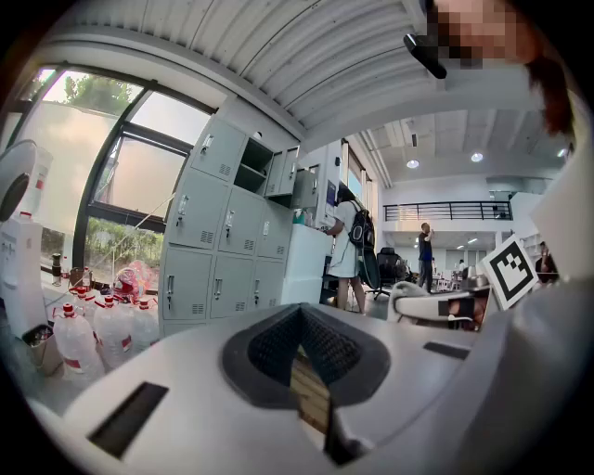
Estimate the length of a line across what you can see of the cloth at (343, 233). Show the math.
Actual span ≈ 88.1 cm
Opposite edges: (342, 277), (344, 201)
Span in pixels = √((344 - 342)² + (277 - 201)²) = 76 px
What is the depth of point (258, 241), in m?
1.019
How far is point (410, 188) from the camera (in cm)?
513.2
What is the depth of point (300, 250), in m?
1.267
